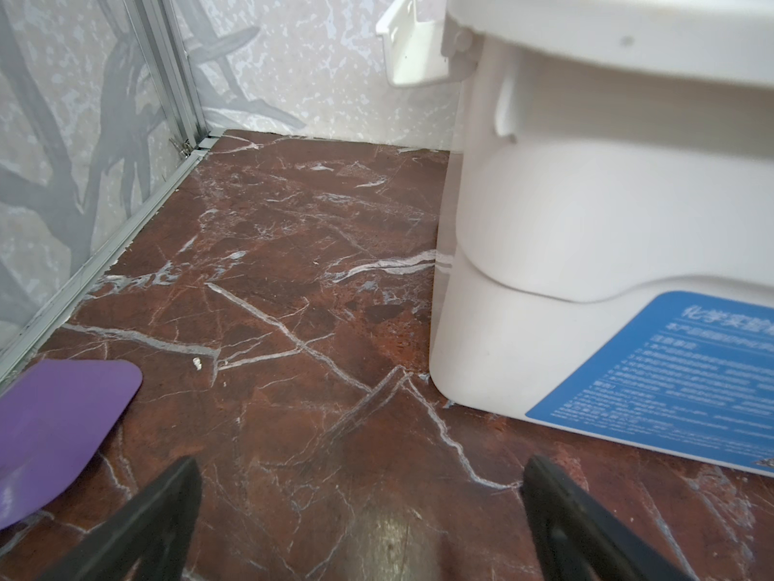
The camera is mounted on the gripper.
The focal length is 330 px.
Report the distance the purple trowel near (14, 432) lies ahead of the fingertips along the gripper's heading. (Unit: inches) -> approx. 2 inches
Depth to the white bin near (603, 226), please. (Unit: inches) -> approx. 3 inches
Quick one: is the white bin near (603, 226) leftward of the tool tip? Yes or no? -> no
